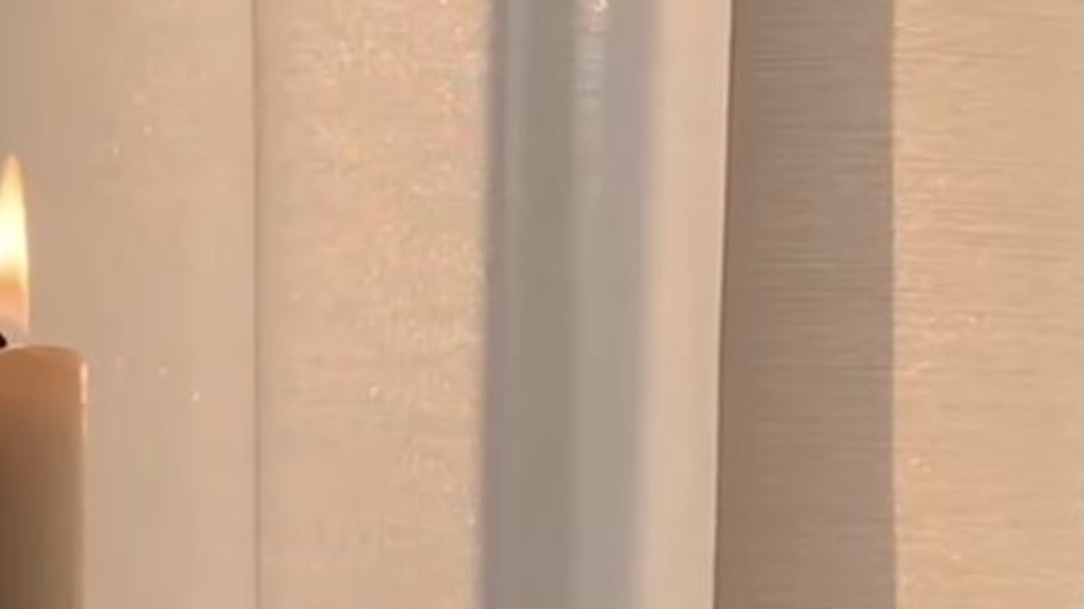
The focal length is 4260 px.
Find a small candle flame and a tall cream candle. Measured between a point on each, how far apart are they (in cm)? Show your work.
Small candle flame: at (8, 258), depth: about 62.3 cm
Tall cream candle: at (4, 598), depth: about 57.1 cm
Difference in the image plane: about 5.2 cm
Depth difference = 62.3 - 57.1 = 5.2 cm
Total distance = sqrt(difference in the image plane^2 + depth difference^2) = sqrt(5.2^2 + 5.2^2) = 7.4 cm
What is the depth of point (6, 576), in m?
0.571
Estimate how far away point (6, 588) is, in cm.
57.1
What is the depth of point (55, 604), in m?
0.573
